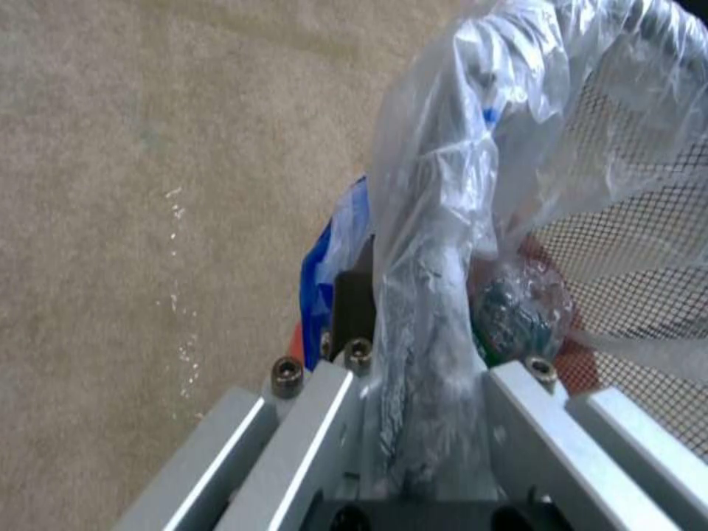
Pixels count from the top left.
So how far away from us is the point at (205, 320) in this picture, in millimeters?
Approximately 433 mm

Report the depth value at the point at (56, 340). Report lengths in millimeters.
Approximately 365 mm

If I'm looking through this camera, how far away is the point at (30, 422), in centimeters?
Approximately 33.6 cm

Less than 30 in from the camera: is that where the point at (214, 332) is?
Yep

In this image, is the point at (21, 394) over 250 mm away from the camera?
Yep

